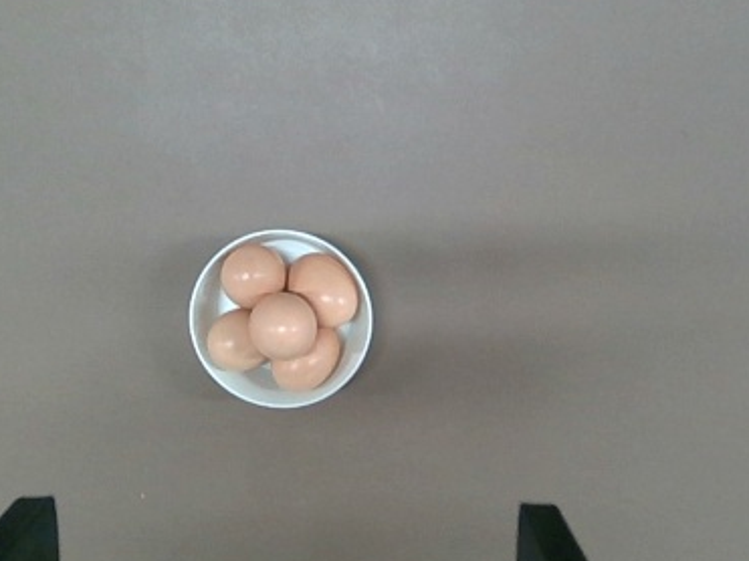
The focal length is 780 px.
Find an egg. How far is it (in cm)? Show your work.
Pixel: (315, 277)
Opposite edges: (299, 258), (352, 318)
Apparent size = sqrt((352 - 299)**2 + (318 - 258)**2) = 80 px
Actual size ~ 5.3 cm
Depth = focal length * actual size / apparent size = 780 * 5.3 / 80 = 51.7 cm
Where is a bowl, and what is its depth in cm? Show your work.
Pixel: (208, 303)
Opposite edges: (190, 319), (372, 319)
Apparent size = 372 - 190 = 182 px
Actual size ~ 12.0 cm
Depth = focal length * actual size / apparent size = 780 * 12.0 / 182 = 51.4 cm
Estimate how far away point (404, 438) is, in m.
0.566
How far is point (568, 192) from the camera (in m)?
0.540
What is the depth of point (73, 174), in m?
0.541
